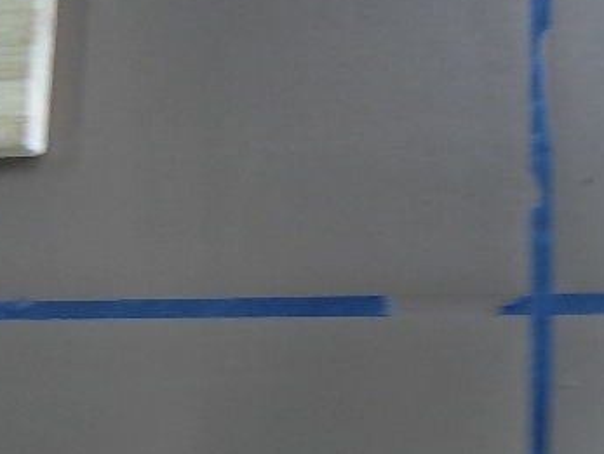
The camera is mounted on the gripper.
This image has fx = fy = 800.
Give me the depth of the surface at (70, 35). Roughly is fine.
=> Estimated at 45 cm.
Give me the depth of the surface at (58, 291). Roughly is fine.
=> Estimated at 42 cm.
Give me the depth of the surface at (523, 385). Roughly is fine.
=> Estimated at 36 cm.
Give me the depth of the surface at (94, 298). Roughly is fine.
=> Estimated at 42 cm.
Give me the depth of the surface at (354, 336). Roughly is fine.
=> Estimated at 39 cm.
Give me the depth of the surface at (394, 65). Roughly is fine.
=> Estimated at 41 cm.
